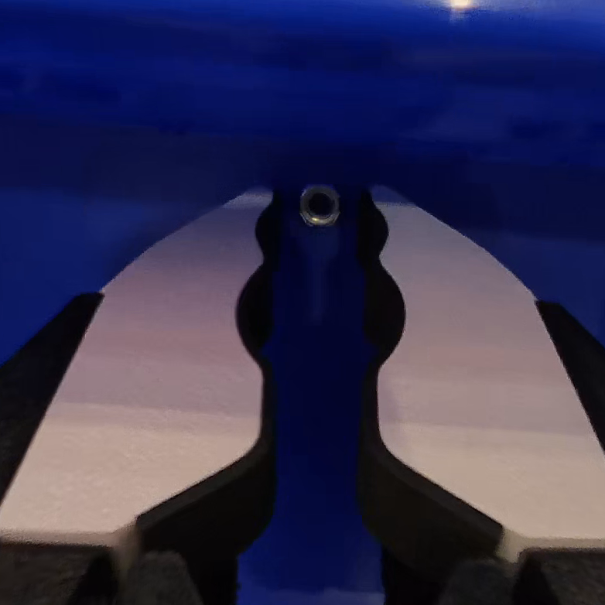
**Question:** Could you check which is nearer to the camera, the blue bin at (146, 5) or the small silver nut at (319, 206)?
**Answer:** The blue bin

**Question:** From the camera, how far is the spot at (336, 417) in cm?
**Answer:** Roughly 16.3 cm

**Question:** Assess if the spot at (312, 233) is at a larger distance from the camera than the spot at (428, 22). Return a boolean.
**Answer:** True

**Question:** Need the farther of the spot at (591, 300) and the spot at (448, 120) from the camera.
**Answer:** The spot at (591, 300)

